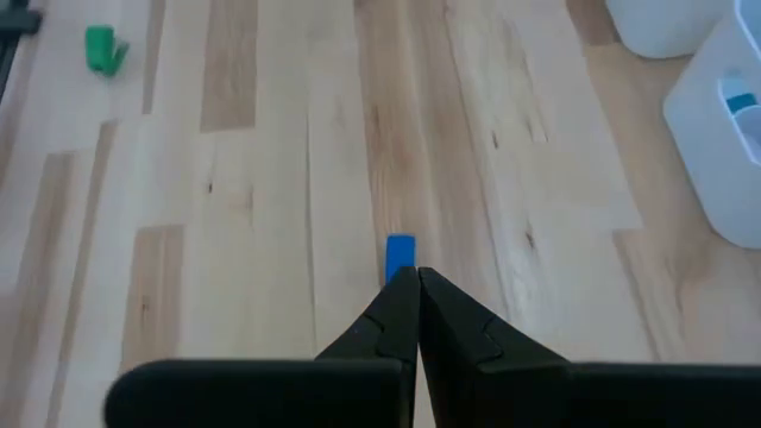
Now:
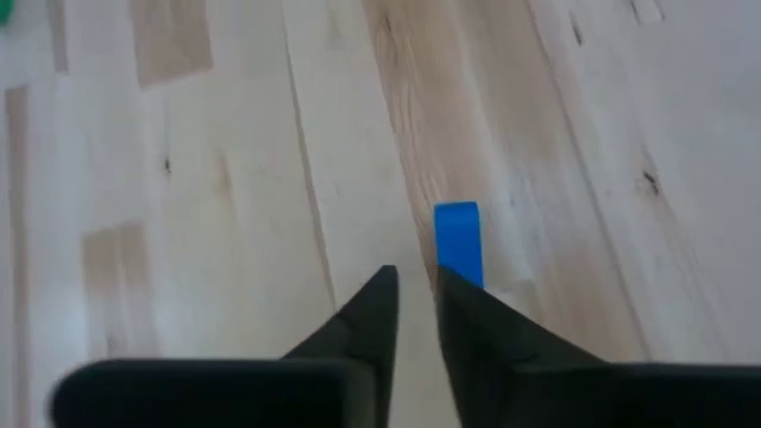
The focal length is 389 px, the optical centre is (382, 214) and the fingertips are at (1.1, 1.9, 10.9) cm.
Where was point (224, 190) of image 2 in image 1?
[247, 210]
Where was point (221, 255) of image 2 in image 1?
[238, 254]
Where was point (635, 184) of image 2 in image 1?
[520, 240]
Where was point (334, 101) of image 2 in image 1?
[334, 162]
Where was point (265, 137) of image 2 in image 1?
[282, 178]
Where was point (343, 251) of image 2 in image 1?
[324, 260]
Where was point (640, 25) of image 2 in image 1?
[533, 142]
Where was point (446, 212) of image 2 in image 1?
[395, 241]
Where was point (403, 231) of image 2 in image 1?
[367, 251]
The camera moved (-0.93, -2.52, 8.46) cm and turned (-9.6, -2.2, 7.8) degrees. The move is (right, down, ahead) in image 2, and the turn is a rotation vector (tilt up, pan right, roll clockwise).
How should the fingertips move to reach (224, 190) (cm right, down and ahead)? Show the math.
Match in image 1: (247, 210)
Lens distortion: small
Corrected for the turn = (247, 210) rotated by (9.6, 2.2, -7.8) degrees = (258, 162)
Disparity in x = 258 - 224 = 34 px
Pixels from centre = 258 - 382 = -124 px
Depth = (focal length · move right - pixels from centre · move ahead) / disparity = (389 · (-0.93) - (-124) · 8.46) / 34 = (-361.77 - (-1049.04)) / 34 = 687.27 / 34 = 20.2 cm
Right of the camera = (x - centre x) · depth / focal length = (224 - 382) · 20.2 / 389 = -8.2 cm
Down from the camera = (y - centre y) · depth / focal length = (190 - 214) · 20.2 / 389 = -1.2 cm
From the fingertips = (right, down, depth) - fingertips = (-8.2, -1.2, 20.2) - (1.1, 1.9, 10.9) = (-9.3, -3.1, 9.3) cm
Between the fingers? no
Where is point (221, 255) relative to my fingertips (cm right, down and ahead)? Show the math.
Match in image 1: (238, 254)
Lens distortion: small
Corrected for the turn = (238, 254) rotated by (9.6, 2.2, -7.8) degrees = (258, 207)
Disparity in y = 207 - 255 = -48 px
Pixels from centre = 207 - 214 = -7 px
Depth = (focal length · move down - pixels from centre · move ahead) / disparity = (389 · (-2.52) - (-7) · 8.46) / (-48) = (-980.28 - (-59.22)) / (-48) = -921.06 / (-48) = 19.2 cm
Right of the camera = (x - centre x) · depth / focal length = (221 - 382) · 19.2 / 389 = -7.9 cm
Down from the camera = (y - centre y) · depth / focal length = (255 - 214) · 19.2 / 389 = 2.0 cm
From the fingertips = (right, down, depth) - fingertips = (-7.9, 2.0, 19.2) - (1.1, 1.9, 10.9) = (-9.0, 0.1, 8.3) cm
Between the fingers? no
